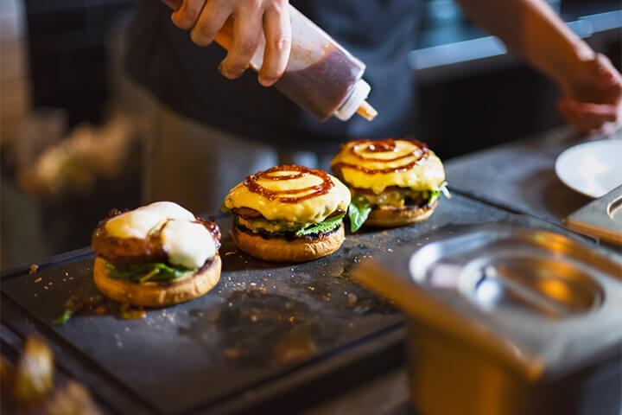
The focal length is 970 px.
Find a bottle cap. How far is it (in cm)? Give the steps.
Position in the image: (353, 100)
Edges: (339, 118), (367, 83)
Span in the image = sqrt((367 - 339)^2 + (118 - 83)^2) = 45 px
Actual span ≈ 4.3 cm
Depth = focal length * actual span / span in the image = 970 * 4.3 / 45 = 92.7 cm
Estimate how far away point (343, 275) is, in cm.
86.2
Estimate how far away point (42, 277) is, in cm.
84.0
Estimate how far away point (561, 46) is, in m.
1.22
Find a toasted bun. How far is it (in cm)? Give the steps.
Position in the image: (157, 288)
Edges: (98, 288), (217, 283)
Span in the image = sqrt((217 - 98)^2 + (288 - 283)^2) = 119 px
Actual span ≈ 9.7 cm
Depth = focal length * actual span / span in the image = 970 * 9.7 / 119 = 79.1 cm
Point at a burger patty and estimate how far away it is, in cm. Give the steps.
Position in the image: (136, 245)
Edges: (92, 248), (219, 238)
Span in the image = sqrt((219 - 92)^2 + (248 - 238)^2) = 127 px
Actual span ≈ 10.2 cm
Depth = focal length * actual span / span in the image = 970 * 10.2 / 127 = 77.9 cm
